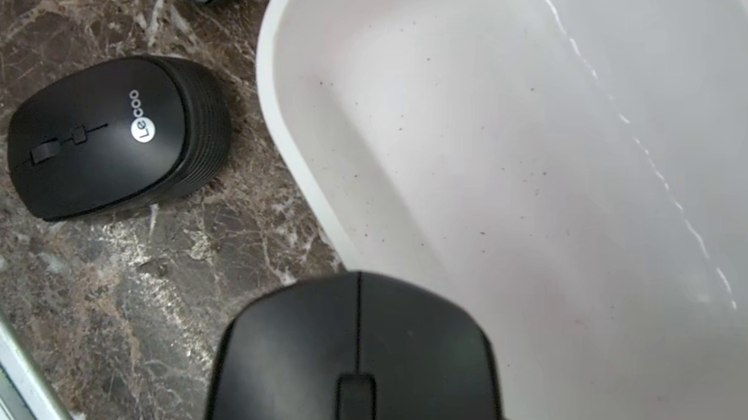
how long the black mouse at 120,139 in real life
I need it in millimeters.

98 millimeters end to end.

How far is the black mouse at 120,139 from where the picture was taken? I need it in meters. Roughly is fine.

It's roughly 0.17 meters from the lens.

